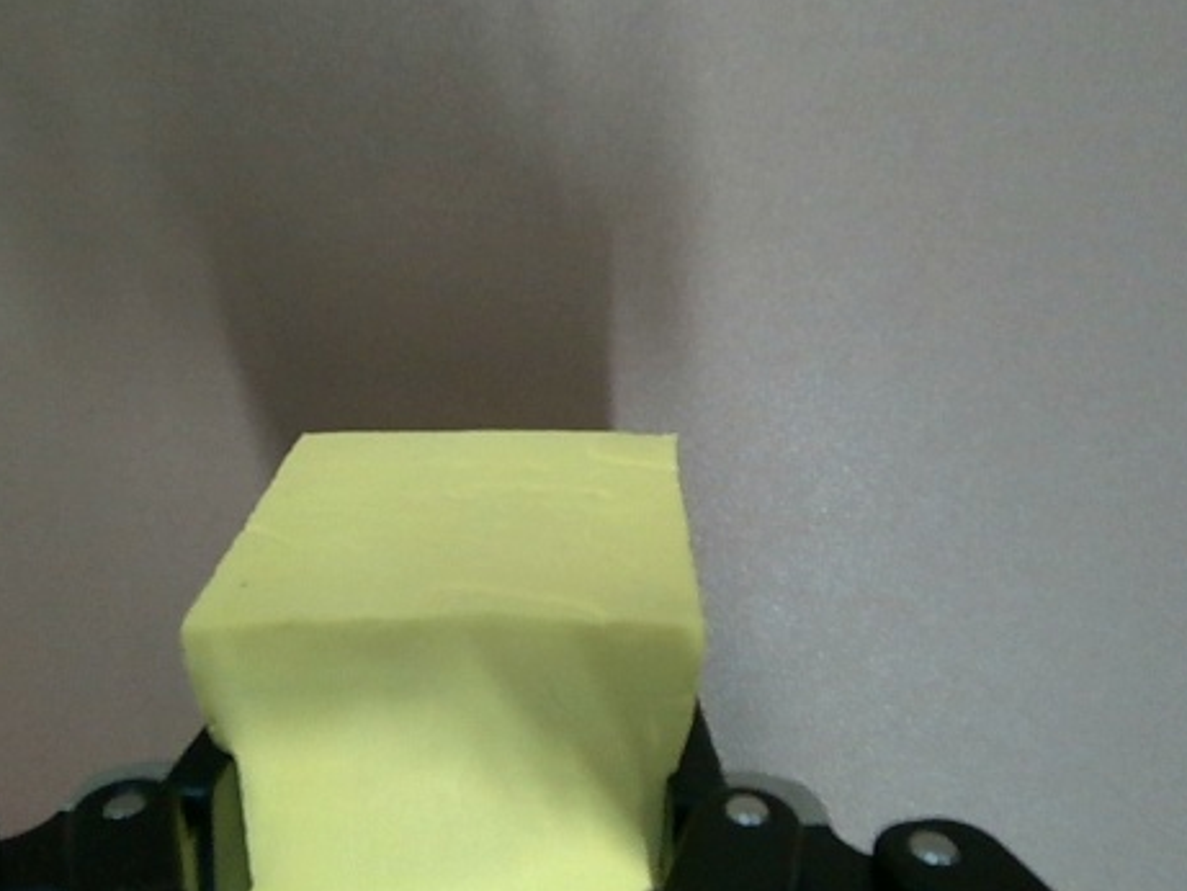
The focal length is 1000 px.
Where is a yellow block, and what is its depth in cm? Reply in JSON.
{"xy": [446, 637], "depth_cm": 11.7}
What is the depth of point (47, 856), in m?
0.112
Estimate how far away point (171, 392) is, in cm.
21.6
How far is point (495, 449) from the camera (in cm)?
15.9
